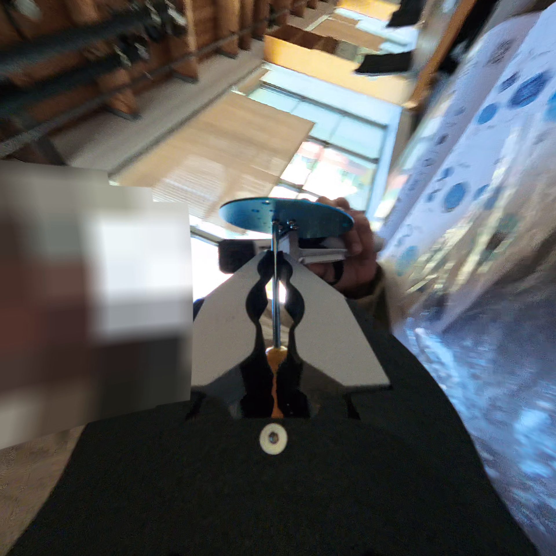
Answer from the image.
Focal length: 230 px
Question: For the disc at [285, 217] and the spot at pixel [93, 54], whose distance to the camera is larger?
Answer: The spot at pixel [93, 54] is farther.

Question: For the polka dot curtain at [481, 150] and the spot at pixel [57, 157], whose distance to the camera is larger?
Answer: The spot at pixel [57, 157] is farther.

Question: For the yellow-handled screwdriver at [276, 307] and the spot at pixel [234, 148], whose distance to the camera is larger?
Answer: The spot at pixel [234, 148] is farther.

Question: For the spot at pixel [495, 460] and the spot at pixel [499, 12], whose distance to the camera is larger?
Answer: The spot at pixel [499, 12] is farther.

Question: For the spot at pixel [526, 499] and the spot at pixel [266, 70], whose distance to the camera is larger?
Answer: The spot at pixel [266, 70] is farther.

